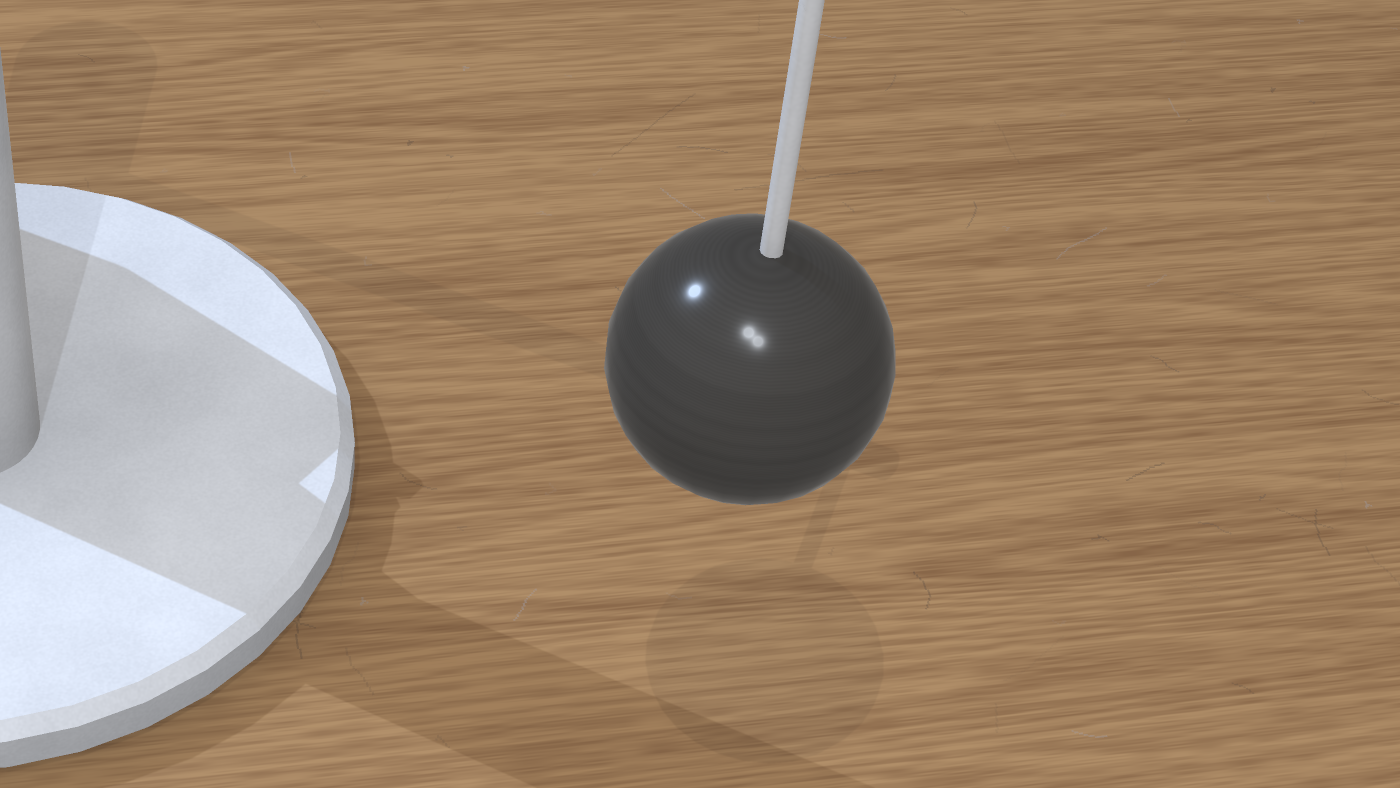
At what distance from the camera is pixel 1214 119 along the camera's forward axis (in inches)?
27.70

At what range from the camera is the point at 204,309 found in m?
0.60

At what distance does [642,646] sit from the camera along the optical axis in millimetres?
568

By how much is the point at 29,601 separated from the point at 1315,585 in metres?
0.27

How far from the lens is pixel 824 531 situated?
595 millimetres

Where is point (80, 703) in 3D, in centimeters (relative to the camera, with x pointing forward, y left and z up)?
(52.7, 11.8, -5.9)

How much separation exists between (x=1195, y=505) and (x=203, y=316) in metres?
0.22

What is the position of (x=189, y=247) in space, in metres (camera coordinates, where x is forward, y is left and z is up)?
(0.615, 0.113, 0.032)

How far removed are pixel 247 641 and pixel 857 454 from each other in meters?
0.18

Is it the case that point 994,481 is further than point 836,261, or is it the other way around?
point 994,481

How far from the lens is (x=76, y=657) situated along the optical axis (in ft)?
1.75

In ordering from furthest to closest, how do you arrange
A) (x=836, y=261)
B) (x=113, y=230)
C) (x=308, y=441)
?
(x=113, y=230) > (x=308, y=441) > (x=836, y=261)

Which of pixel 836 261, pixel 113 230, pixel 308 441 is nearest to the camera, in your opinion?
pixel 836 261

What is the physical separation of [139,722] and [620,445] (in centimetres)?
12.6

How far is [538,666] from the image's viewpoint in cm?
56.2

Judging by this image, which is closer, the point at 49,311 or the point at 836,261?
the point at 836,261

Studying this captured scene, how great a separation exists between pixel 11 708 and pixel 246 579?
53mm

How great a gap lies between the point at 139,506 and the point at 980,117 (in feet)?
0.80

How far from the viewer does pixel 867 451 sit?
0.61 meters

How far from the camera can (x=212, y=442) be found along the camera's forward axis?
0.58 meters

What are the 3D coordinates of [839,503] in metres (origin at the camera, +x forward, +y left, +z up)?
(0.601, -0.030, -0.024)

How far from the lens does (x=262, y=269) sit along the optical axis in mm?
613
